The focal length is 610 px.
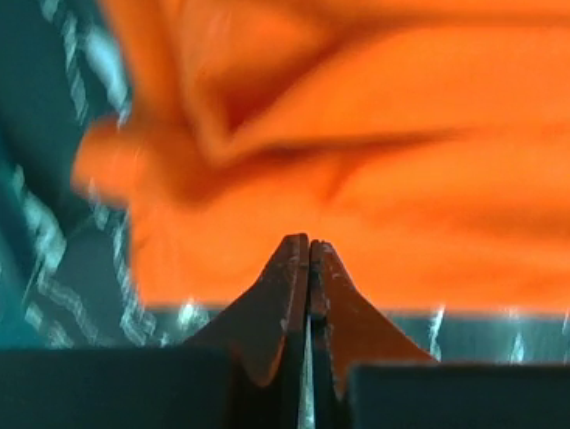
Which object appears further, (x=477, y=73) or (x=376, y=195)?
(x=376, y=195)

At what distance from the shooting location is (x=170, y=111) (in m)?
0.19

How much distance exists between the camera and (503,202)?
0.21m

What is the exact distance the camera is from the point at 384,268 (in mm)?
234

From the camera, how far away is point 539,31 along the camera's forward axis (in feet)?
0.57

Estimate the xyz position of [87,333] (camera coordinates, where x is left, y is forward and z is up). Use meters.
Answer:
(0.093, 0.297, -0.056)

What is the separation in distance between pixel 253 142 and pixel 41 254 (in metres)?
0.14

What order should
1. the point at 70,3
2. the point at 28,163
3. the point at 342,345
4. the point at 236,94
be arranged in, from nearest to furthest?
the point at 342,345, the point at 236,94, the point at 70,3, the point at 28,163

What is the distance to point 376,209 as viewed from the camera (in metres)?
0.21

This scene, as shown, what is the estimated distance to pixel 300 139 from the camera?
20.3 cm

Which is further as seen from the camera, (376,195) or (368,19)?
(376,195)

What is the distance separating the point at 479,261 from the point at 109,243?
150 millimetres

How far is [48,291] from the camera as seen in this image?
28.3 cm

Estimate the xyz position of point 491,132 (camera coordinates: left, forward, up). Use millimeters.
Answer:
(-67, 193, 27)

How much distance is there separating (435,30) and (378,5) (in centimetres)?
1.9

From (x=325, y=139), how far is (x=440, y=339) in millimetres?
115

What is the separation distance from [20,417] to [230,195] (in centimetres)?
15.8

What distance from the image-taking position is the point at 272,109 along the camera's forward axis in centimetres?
17.3

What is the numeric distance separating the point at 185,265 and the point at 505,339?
14.1 cm

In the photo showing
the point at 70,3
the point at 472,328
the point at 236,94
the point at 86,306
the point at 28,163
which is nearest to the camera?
the point at 236,94

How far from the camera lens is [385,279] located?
238 mm

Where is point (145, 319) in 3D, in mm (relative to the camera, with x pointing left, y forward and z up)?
(64, 286, -47)

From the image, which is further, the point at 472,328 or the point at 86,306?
the point at 86,306
